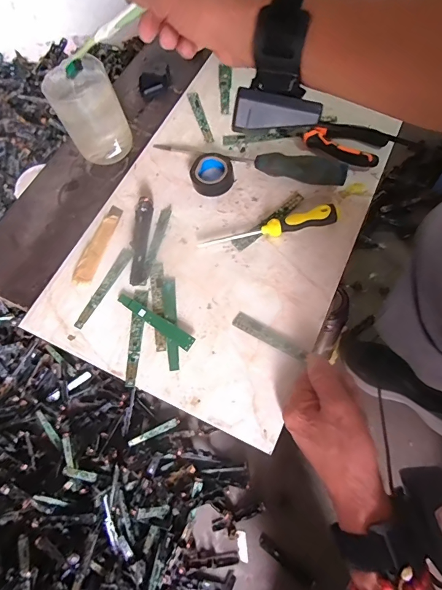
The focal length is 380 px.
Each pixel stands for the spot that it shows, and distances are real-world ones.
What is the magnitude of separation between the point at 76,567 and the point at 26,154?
97.2cm

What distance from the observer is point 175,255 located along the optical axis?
0.423 m

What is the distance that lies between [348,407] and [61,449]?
657 mm

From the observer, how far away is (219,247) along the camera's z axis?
422 mm

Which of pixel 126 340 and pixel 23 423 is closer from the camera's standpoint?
pixel 126 340

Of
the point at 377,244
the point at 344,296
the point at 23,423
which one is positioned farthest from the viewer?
the point at 377,244

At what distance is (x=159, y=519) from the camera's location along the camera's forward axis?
696 mm

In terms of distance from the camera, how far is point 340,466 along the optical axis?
281 mm

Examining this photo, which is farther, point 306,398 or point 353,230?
point 353,230

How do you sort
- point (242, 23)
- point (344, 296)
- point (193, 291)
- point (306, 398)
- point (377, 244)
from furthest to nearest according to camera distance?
point (377, 244) → point (344, 296) → point (193, 291) → point (306, 398) → point (242, 23)

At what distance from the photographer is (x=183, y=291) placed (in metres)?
0.406

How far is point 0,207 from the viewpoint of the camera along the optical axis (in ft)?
3.263

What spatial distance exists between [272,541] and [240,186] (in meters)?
0.623

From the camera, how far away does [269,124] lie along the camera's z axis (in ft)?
0.988

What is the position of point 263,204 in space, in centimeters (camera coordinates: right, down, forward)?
(5.0, -10.7, 44.0)

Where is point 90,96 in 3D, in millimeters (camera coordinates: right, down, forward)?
(-150, -229, 432)

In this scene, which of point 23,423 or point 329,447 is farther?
point 23,423

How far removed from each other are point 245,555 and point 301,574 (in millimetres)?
99

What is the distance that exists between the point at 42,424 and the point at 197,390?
1.903 ft

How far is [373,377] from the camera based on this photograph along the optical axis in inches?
28.44

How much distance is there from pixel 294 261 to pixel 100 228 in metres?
0.227

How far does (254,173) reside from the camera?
1.509ft

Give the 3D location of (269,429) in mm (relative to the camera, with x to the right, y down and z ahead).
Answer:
(44, 120, 343)
